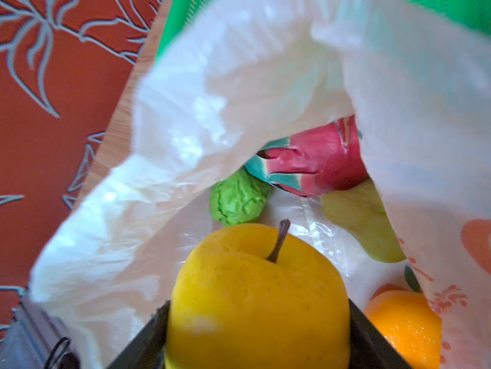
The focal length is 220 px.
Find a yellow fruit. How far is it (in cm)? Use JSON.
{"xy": [258, 323], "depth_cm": 6.3}
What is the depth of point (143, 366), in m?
0.067
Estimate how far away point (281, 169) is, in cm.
20.0
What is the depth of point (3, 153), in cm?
38.9
